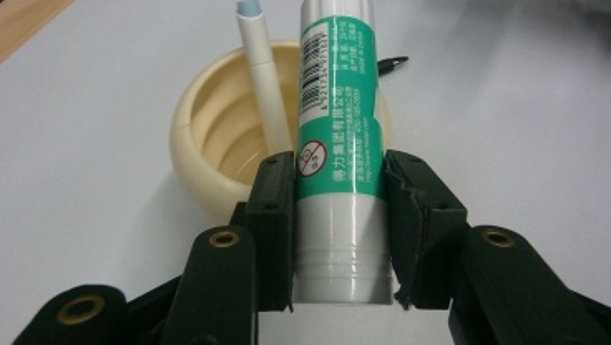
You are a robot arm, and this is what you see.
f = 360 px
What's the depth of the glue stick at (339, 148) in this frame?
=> 0.095 m.
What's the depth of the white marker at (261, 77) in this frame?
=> 0.169 m.
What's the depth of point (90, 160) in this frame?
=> 0.262 m.
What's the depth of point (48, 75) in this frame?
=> 0.300 m.
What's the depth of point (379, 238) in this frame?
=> 0.090 m.
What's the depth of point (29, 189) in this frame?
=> 0.252 m.
